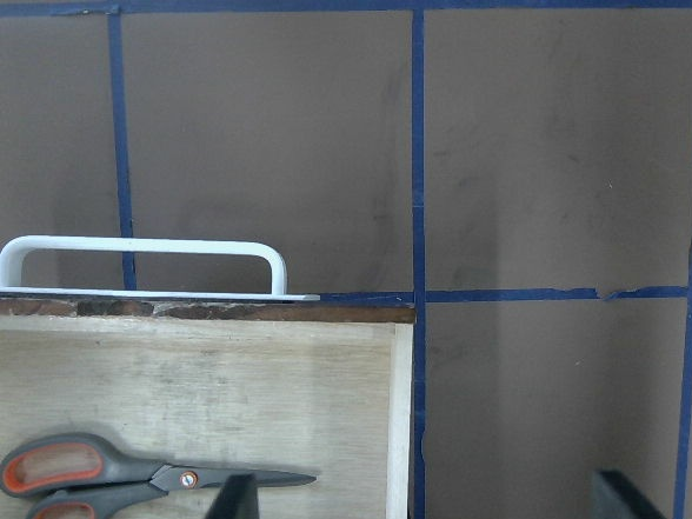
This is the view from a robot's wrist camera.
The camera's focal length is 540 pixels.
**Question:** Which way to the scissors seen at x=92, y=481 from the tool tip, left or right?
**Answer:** Going by the photo, left.

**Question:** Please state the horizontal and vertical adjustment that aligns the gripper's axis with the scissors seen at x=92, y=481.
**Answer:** Go 19.8 centimetres left and 8.8 centimetres down.

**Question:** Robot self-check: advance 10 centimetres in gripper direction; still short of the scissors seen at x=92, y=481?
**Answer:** Yes

